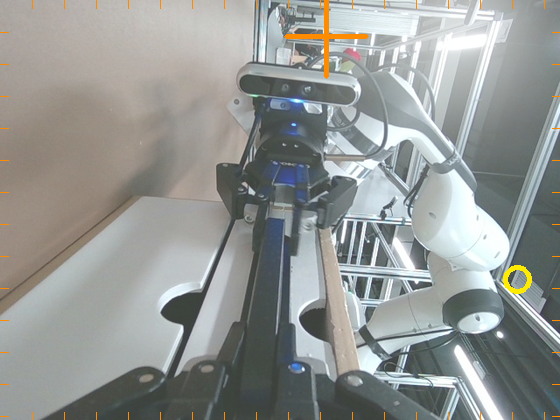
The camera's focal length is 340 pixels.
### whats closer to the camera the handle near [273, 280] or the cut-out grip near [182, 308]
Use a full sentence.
In the comparison between the handle near [273, 280] and the cut-out grip near [182, 308], the closer to the camera is the handle.

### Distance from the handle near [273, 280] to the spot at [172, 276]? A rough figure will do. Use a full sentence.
The real-world distance between the spot at [172, 276] and the handle near [273, 280] is approximately 9 cm.

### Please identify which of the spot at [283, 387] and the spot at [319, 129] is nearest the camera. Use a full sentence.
Of the spot at [319, 129] and the spot at [283, 387], the one nearer the lens is the spot at [283, 387].

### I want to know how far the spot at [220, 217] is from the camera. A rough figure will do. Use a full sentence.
The range from the camera to the spot at [220, 217] is 33 cm.

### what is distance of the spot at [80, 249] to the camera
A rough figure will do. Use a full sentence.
Relative to the camera, the spot at [80, 249] sits at a depth of 26 cm.

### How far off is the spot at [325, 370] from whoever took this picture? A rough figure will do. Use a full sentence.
Along the camera's viewing axis, the spot at [325, 370] is 17 cm out.

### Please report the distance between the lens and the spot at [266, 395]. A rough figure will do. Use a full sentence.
In camera coordinates, the spot at [266, 395] has a depth of 12 cm.

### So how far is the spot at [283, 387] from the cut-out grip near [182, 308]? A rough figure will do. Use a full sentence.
Measured in 3D, the distance from the spot at [283, 387] to the cut-out grip near [182, 308] is 15 cm.

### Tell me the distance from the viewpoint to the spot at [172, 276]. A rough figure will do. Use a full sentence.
The spot at [172, 276] appears at a camera distance of 24 cm.

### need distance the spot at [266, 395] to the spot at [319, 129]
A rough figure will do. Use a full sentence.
The Euclidean distance from the spot at [266, 395] to the spot at [319, 129] measures 27 cm.

